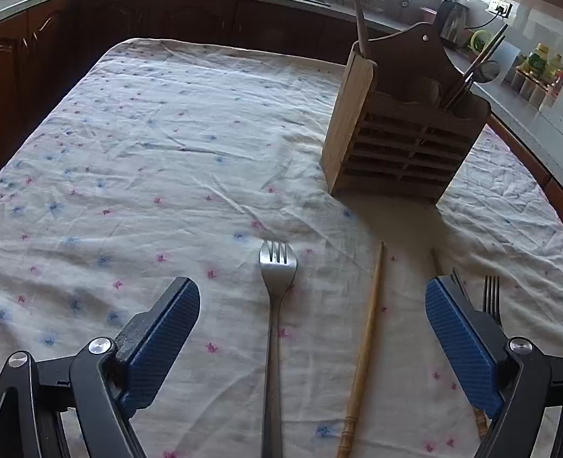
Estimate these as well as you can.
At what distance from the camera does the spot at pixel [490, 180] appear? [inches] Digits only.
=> 17.1
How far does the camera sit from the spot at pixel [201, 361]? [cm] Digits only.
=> 18.8
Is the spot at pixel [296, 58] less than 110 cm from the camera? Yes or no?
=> yes
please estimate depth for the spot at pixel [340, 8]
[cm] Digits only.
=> 111.2
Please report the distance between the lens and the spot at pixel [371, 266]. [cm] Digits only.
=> 27.1
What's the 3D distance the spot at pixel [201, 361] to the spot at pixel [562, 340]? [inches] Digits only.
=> 13.8
